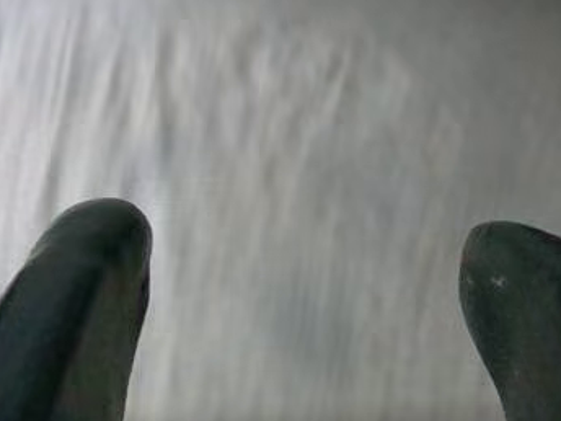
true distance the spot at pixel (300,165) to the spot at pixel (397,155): 10.3 cm
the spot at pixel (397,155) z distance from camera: 60.1 cm
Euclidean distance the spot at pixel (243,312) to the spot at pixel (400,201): 19.5 cm
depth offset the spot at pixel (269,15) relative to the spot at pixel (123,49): 17.7 cm
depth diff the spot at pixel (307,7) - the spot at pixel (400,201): 37.2 cm
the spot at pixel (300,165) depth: 54.9 cm
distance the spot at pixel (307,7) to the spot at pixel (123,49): 32.8 cm
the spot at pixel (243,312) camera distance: 39.3 cm
